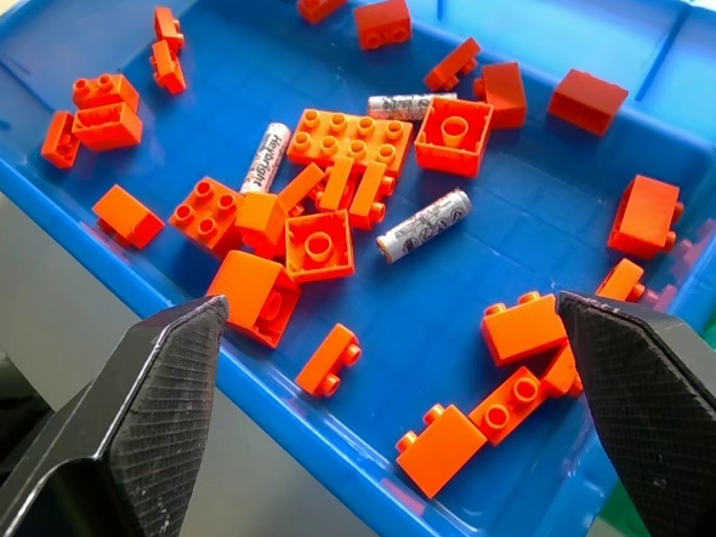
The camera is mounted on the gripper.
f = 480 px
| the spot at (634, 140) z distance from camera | 219 millimeters |
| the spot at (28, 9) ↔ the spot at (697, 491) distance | 341 millimeters |
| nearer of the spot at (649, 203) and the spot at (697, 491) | the spot at (697, 491) |
